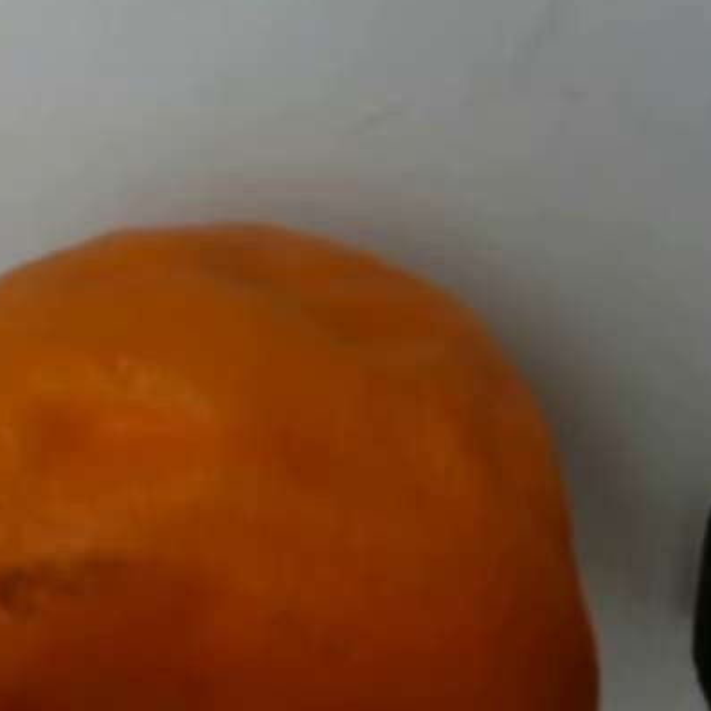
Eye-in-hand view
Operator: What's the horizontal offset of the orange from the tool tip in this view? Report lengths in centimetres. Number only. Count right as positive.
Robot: -0.9
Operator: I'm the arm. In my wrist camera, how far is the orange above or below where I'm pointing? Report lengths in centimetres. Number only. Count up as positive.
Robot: 3.2
